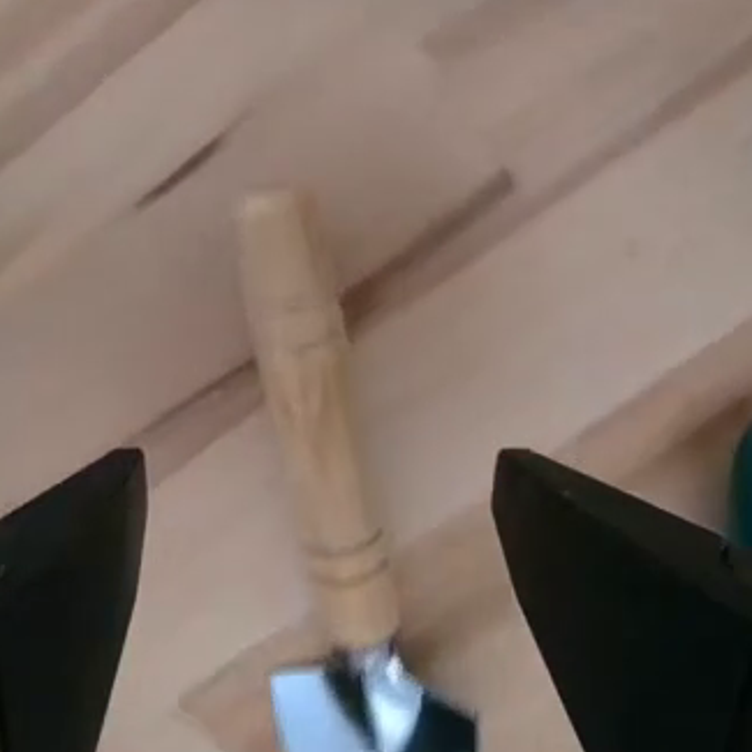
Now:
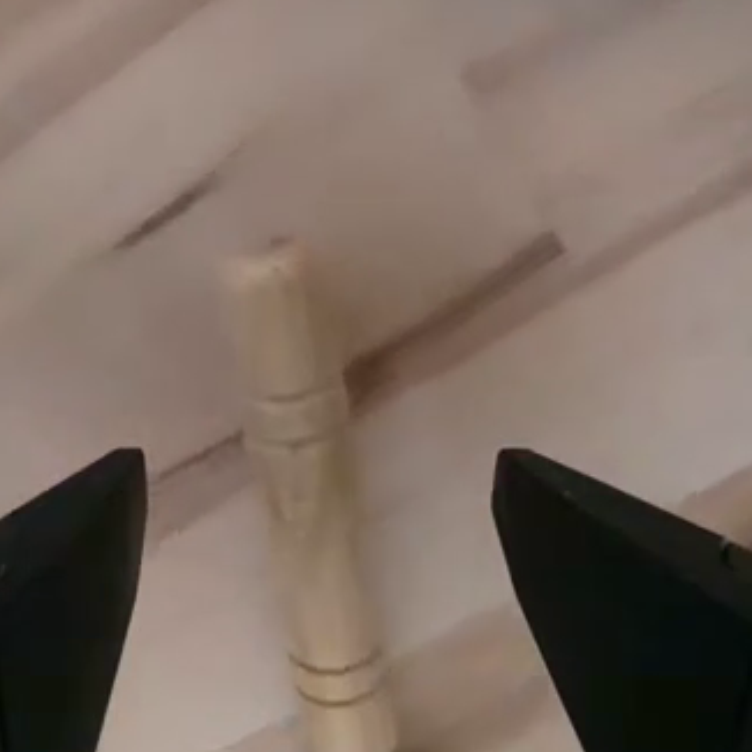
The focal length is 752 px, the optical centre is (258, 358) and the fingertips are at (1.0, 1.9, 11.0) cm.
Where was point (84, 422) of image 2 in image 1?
[117, 360]
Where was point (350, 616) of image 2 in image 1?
[356, 502]
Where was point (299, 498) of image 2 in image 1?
[307, 395]
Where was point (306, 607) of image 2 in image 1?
[317, 494]
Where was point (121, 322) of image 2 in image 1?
[145, 269]
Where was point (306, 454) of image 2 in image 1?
[311, 357]
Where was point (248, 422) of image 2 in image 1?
[259, 340]
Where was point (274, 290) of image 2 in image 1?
[277, 216]
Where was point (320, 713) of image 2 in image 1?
[333, 595]
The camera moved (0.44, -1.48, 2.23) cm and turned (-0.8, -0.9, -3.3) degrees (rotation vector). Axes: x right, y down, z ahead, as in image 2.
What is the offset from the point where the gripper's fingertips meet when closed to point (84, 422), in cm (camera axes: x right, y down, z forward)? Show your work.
Match in image 1: (117, 360)
Lens distortion: small
With the camera's turn undone = (117, 360) rotated by (0.8, 0.9, 3.3) degrees = (130, 342)
Shift in y = 342 − 422 = -80 px
Pixels from centre = 342 − 358 = -16 px
Depth = (focal length × move down − pixels from centre × move ahead) / shift = (752 × (-1.48) − (-16) × 2.23) / (-80) = (-1112.96 − (-35.68)) / (-80) = -1077.28 / (-80) = 13.5 cm
Right of the camera = (x − centre x) × depth / focal length = (84 − 258) × 13.5 / 752 = -3.1 cm
Down from the camera = (y − centre y) × depth / focal length = (422 − 358) × 13.5 / 752 = 1.1 cm
Offset = (right, down, depth) − fingertips = (-3.1, 1.1, 13.5) − (1.0, 1.9, 11.0) = (-4.1, -0.8, 2.5) cm
If I closed now, would that point be between the fingertips? no
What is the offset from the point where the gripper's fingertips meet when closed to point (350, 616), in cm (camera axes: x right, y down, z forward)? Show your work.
Match in image 1: (356, 502)
Lens distortion: small
With the camera's turn undone = (356, 502) rotated by (0.8, 0.9, 3.3) degrees = (360, 497)
Shift in y = 497 − 616 = -119 px
Pixels from centre = 497 − 358 = 139 px
Depth = (focal length × move down − pixels from centre × move ahead) / shift = (752 × (-1.48) − 139 × 2.23) / (-119) = (-1112.96 − 309.97) / (-119) = -1422.93 / (-119) = 12.0 cm
Right of the camera = (x − centre x) × depth / focal length = (350 − 258) × 12.0 / 752 = 1.5 cm
Down from the camera = (y − centre y) × depth / focal length = (616 − 358) × 12.0 / 752 = 4.1 cm
Offset = (right, down, depth) − fingertips = (1.5, 4.1, 12.0) − (1.0, 1.9, 11.0) = (0.5, 2.2, 1.0) cm
If I closed now, would that point be between the fingertips? no
